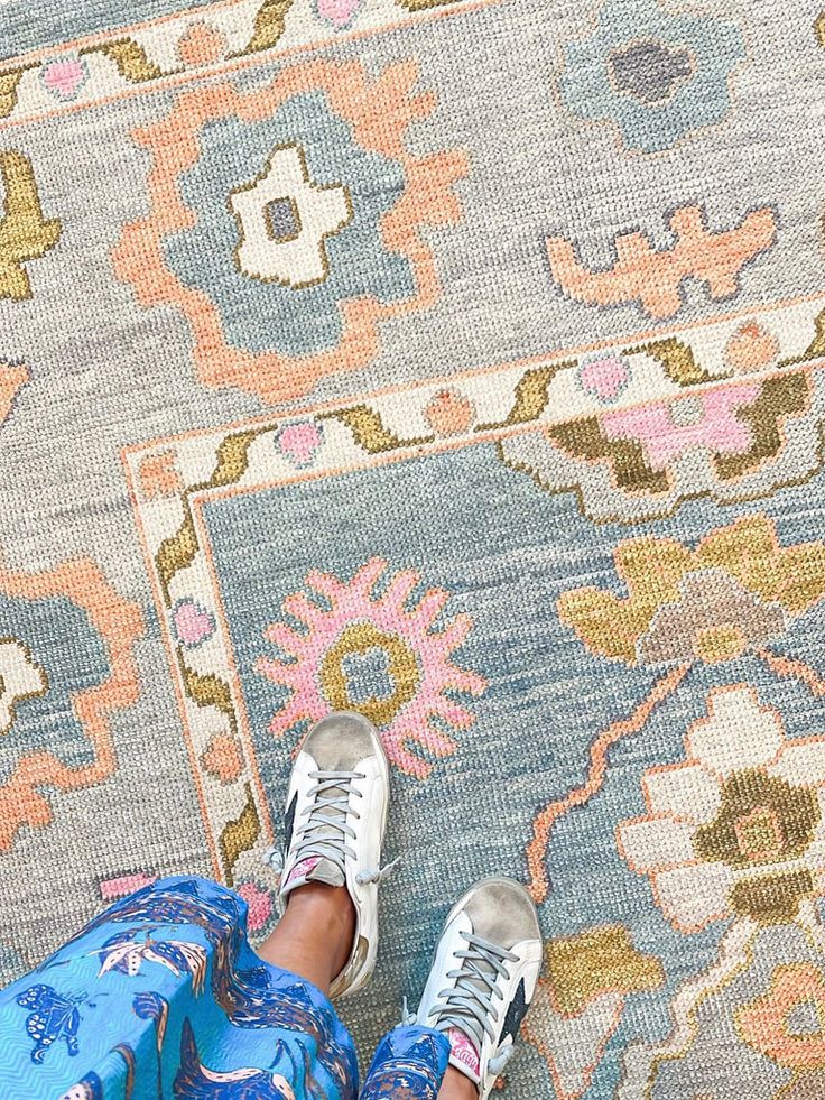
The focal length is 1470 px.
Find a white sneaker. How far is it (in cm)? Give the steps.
Pixel: (341, 828)
Edge pixels: (334, 715), (348, 991)
Apparent span = sqrt((348 - 334)**2 + (991 - 715)**2) = 276 px
True span ~ 26.0 cm
Depth = focal length * true span / apparent span = 1470 * 26.0 / 276 = 138.5 cm
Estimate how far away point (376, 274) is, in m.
1.403
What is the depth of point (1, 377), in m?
1.436
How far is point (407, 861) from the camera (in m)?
1.400
